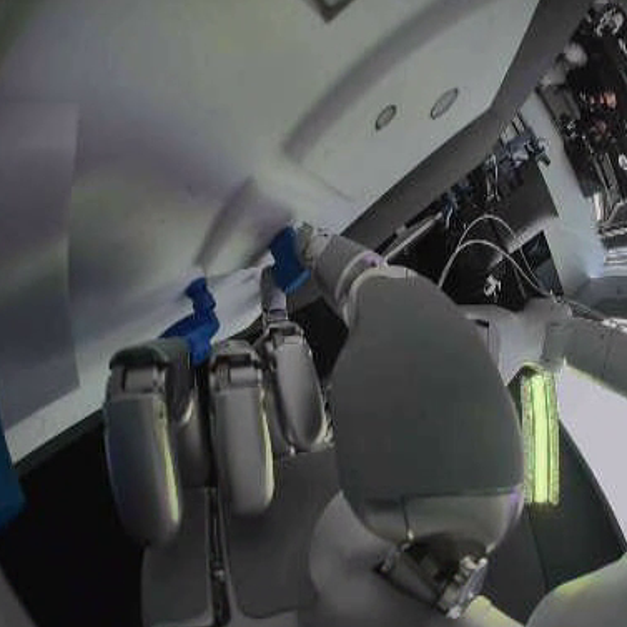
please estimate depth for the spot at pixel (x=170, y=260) Approximately 9.2 cm.
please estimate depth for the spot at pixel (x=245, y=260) Approximately 13.3 cm.
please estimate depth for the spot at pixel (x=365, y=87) Approximately 6.7 cm.
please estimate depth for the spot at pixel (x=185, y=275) Approximately 11.2 cm.
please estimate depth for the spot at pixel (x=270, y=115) Approximately 6.5 cm.
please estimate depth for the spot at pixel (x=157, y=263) Approximately 8.7 cm.
